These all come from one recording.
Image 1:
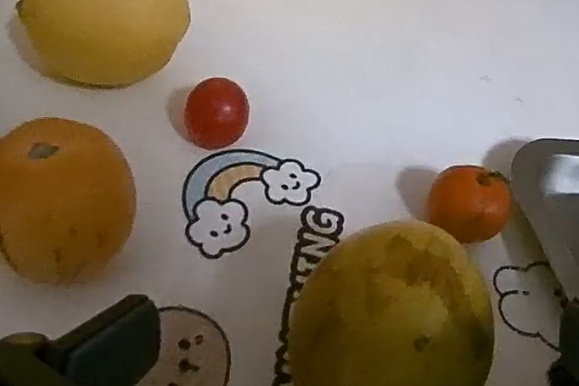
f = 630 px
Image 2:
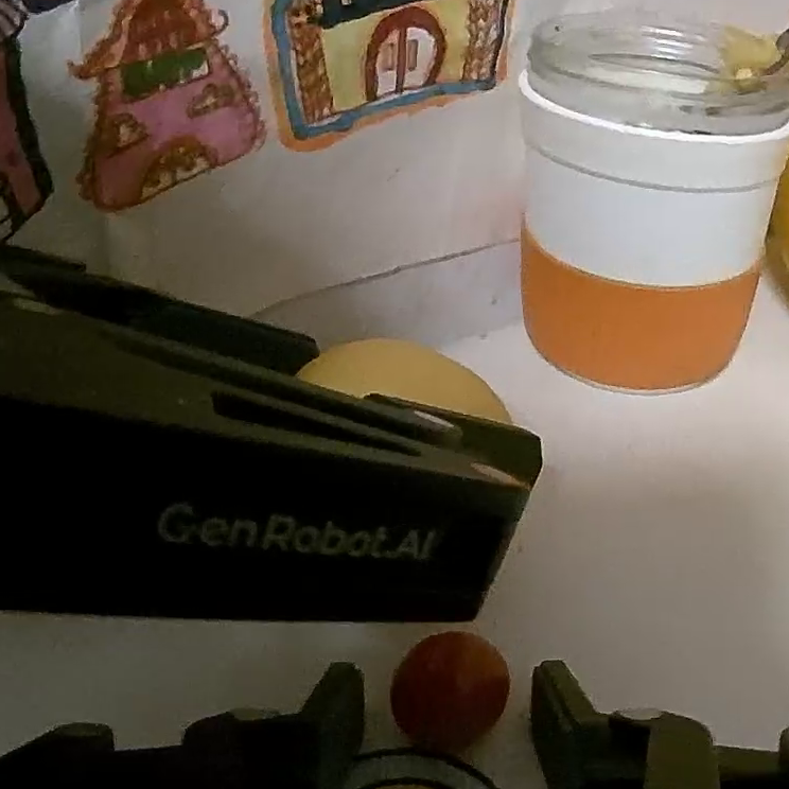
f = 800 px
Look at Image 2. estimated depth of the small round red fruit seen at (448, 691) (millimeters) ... 159
